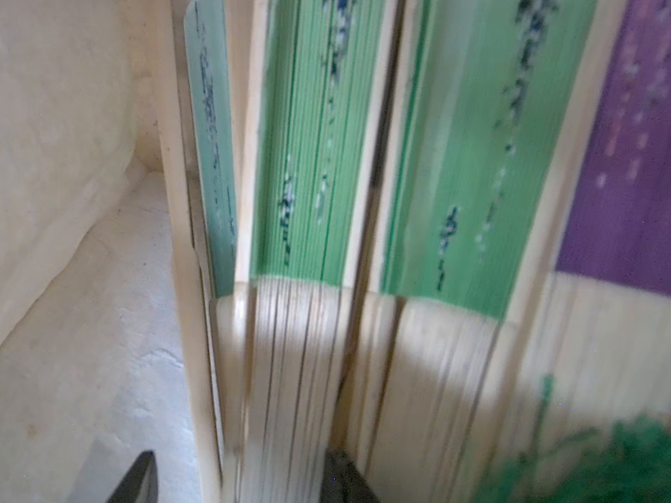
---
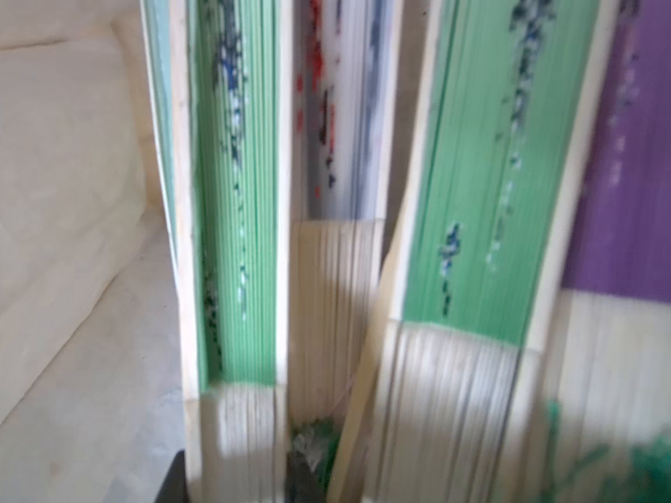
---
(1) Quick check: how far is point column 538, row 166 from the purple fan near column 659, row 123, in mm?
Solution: 18
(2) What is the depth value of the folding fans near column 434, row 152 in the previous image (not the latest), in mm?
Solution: 78
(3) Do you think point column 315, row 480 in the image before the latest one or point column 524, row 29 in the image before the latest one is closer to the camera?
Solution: point column 524, row 29 in the image before the latest one
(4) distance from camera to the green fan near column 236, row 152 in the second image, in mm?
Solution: 74
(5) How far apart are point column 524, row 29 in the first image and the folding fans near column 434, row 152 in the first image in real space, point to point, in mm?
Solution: 22
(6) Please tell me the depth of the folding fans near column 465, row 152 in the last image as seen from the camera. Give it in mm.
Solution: 79
